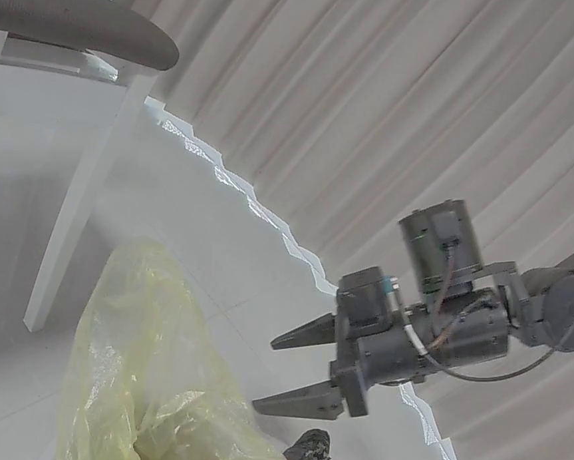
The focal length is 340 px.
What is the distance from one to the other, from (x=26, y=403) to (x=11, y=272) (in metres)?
0.250

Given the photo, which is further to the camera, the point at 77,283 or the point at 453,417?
the point at 453,417

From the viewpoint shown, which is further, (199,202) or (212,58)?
(212,58)

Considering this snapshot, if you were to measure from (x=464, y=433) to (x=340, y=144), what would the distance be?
1.205 meters

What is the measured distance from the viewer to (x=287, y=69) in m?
1.479

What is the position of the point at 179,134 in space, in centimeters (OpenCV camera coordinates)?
(-48.0, -47.4, 164.1)

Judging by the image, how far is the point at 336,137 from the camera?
55.98 inches

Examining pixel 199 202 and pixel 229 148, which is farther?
pixel 229 148

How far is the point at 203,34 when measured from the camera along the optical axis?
5.150 feet

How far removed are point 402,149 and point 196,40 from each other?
3.350ft

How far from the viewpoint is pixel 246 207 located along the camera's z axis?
57.25 inches

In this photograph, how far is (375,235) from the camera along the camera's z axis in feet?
4.521

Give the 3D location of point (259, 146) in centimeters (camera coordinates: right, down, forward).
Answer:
(-10.7, -35.7, 153.1)

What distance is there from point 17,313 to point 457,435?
154.1 centimetres

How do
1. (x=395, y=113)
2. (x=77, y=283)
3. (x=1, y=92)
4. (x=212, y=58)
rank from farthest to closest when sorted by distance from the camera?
1. (x=212, y=58)
2. (x=395, y=113)
3. (x=77, y=283)
4. (x=1, y=92)

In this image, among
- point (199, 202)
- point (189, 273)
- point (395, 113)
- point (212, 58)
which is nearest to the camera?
point (189, 273)

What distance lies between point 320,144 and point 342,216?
11.51 inches

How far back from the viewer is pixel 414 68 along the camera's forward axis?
131.2 cm

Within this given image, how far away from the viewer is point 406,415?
1.177m

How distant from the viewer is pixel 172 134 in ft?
5.184

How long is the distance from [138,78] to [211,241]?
0.767 meters

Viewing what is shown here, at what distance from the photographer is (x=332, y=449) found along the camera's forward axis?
0.736 metres

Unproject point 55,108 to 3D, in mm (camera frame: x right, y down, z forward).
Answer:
(-176, -112, 245)
